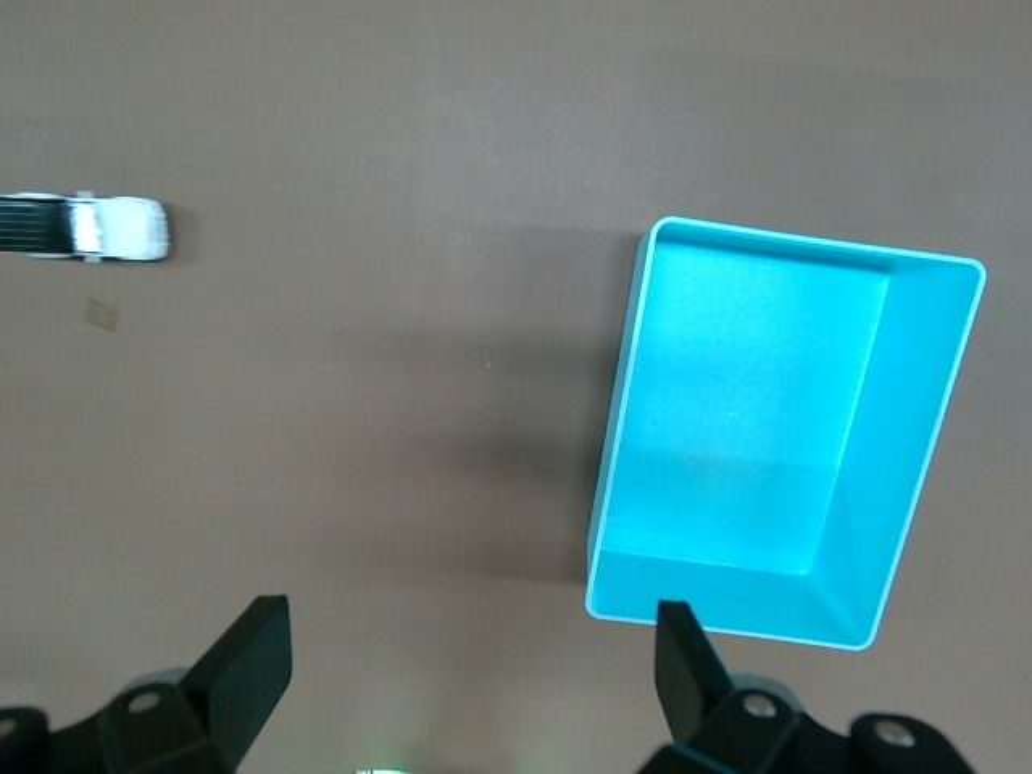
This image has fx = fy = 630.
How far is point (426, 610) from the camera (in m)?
0.62
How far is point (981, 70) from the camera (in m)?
0.49
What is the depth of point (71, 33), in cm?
50.3
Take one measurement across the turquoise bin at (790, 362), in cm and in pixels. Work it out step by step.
Real size ≈ 24.3 cm
Opposite edges: (612, 408), (928, 462)
Apparent size = √((928 - 612)² + (462 - 408)²) = 321 px
